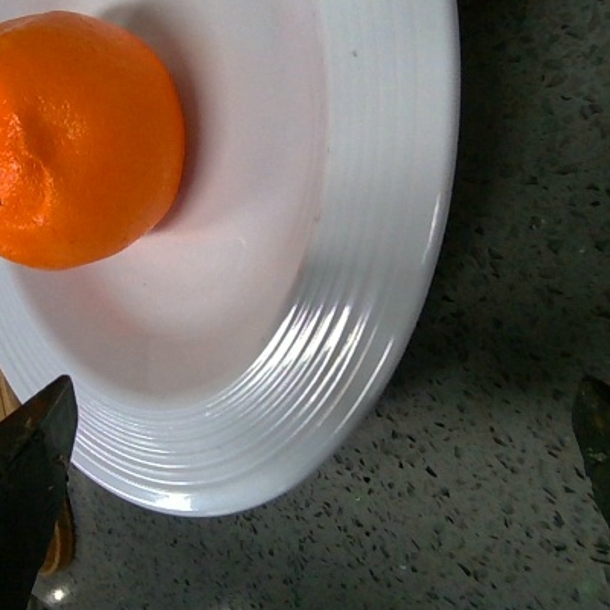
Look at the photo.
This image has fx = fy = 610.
Must the end effector translate rightward to align with the plate at (226, 348)? Reply YES or NO.

NO

Must the end effector translate rightward to align with the orange at (57, 104)? Reply YES or NO.

NO

camera to the plate at (226, 348) distance pls
In metres, please. No need to be exact. Leave out the unit.

0.17

For the orange at (57, 104), give the up-or-down offset from the gripper's boresight in the wrist image. In metres, please. No need to be exact.

0.03 up

Tell me how much farther the gripper must advance to line up with the orange at (57, 104). In metres, please. No need to be exact. Leave out the unit.

0.07

